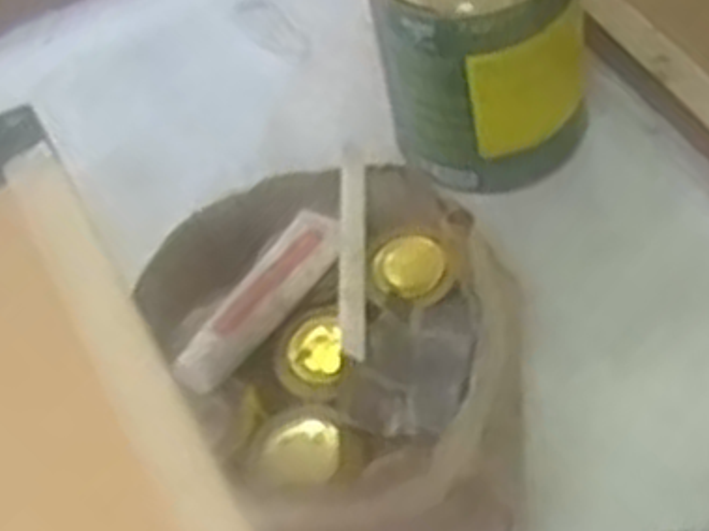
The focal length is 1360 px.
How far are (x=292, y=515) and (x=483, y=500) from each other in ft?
0.398

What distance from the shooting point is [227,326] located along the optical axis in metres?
0.914

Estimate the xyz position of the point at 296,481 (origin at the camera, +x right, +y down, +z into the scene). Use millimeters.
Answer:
(-36, 136, 864)

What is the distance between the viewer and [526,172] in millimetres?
1112

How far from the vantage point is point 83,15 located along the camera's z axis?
4.380ft

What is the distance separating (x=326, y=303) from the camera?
951 mm

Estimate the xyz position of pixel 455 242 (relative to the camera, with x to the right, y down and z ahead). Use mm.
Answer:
(71, -16, 946)

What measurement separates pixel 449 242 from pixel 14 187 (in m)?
0.355

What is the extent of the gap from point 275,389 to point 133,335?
1.041 ft

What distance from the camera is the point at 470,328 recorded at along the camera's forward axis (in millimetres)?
916

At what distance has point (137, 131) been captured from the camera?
1270 mm

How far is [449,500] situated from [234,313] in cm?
19.7

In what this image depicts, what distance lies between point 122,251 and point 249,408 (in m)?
0.310

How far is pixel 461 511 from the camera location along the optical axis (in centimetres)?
86.3

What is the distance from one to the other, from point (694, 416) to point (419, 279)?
0.721 feet

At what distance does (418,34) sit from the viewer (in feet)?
3.213

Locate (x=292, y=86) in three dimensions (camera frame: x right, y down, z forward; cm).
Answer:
(-5.3, -15.8, 121.5)

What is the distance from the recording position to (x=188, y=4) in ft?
4.318
